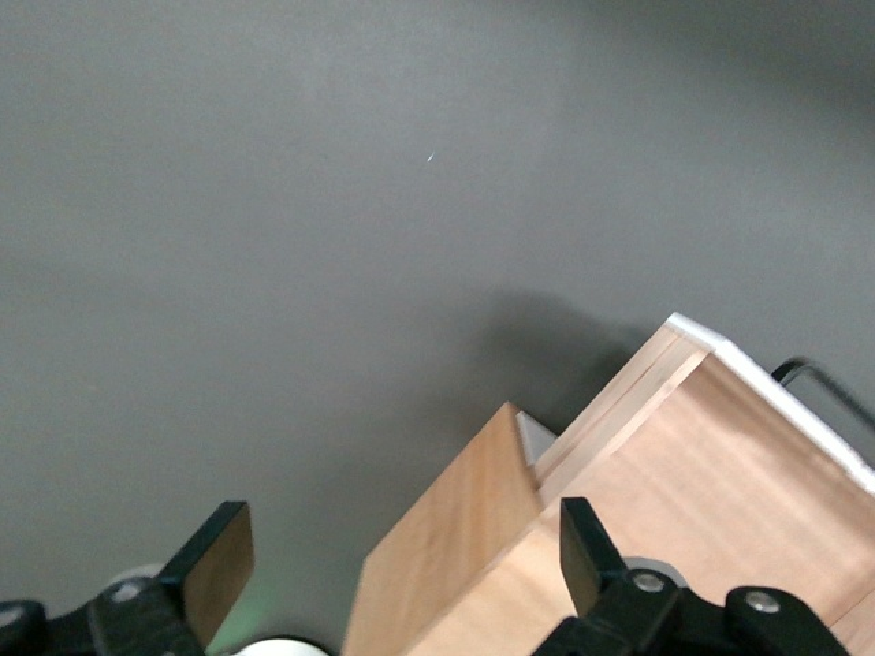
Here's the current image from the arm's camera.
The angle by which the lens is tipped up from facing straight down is 17 deg.
